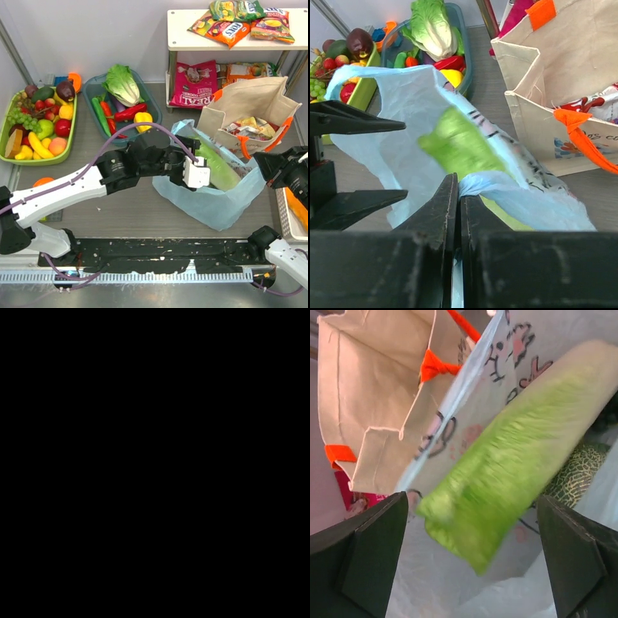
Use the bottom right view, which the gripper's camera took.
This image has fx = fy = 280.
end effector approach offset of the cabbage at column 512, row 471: 2.4 inches
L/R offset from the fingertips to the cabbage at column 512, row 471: 1.3 inches right
